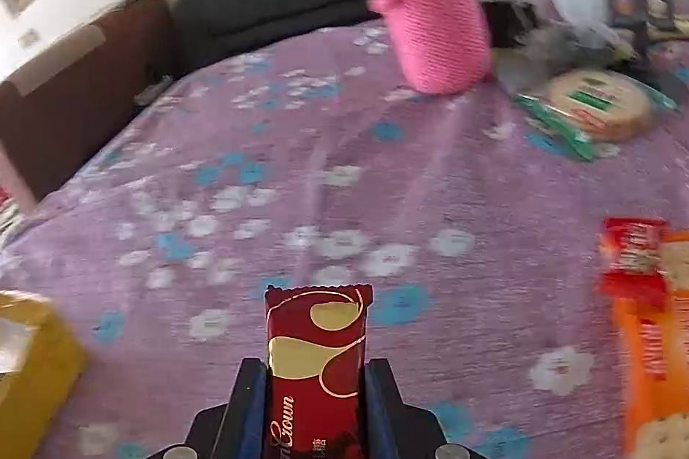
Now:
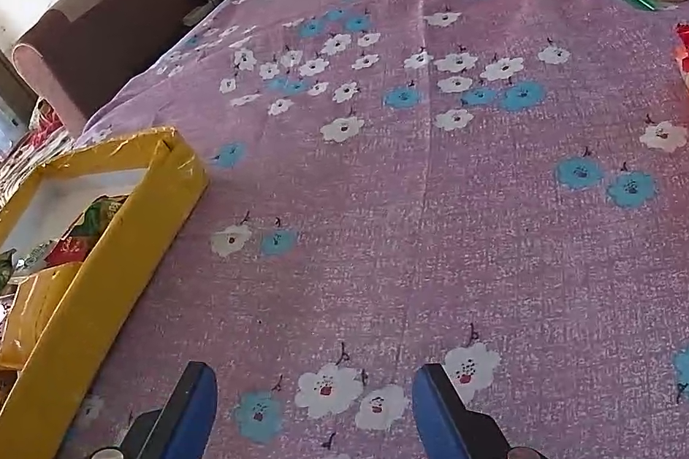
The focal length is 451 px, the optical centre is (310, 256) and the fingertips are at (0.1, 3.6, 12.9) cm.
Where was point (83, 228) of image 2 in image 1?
out of view
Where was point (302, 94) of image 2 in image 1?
[182, 263]
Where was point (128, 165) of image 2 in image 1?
[22, 320]
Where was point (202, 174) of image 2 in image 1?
[78, 353]
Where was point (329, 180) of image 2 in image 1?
[186, 390]
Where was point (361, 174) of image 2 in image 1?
[216, 391]
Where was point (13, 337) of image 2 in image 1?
out of view
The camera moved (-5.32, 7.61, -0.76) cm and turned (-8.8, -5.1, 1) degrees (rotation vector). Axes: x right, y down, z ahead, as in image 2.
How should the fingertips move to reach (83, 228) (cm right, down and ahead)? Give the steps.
Same point in image 1: out of view, so can't triangulate
Estimated depth ≈ 25.0 cm
Right of the camera ≈ -13.9 cm
Down from the camera ≈ -1.7 cm
From the fingertips = (right, down, depth) - fingertips = (-13.9, -1.7, 25.0) - (0.1, 3.6, 12.9) = (-14.0, -5.3, 12.1) cm
Between the fingers? no
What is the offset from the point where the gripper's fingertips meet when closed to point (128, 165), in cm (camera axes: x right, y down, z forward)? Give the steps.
Same point in image 1: (22, 320)
Lens distortion: too large to triangulate
Estimated depth ≈ 32.3 cm
Right of the camera ≈ -14.1 cm
Down from the camera ≈ -7.0 cm
From the fingertips = (right, down, depth) - fingertips = (-14.1, -7.0, 32.3) - (0.1, 3.6, 12.9) = (-14.2, -10.6, 19.4) cm
Between the fingers? no
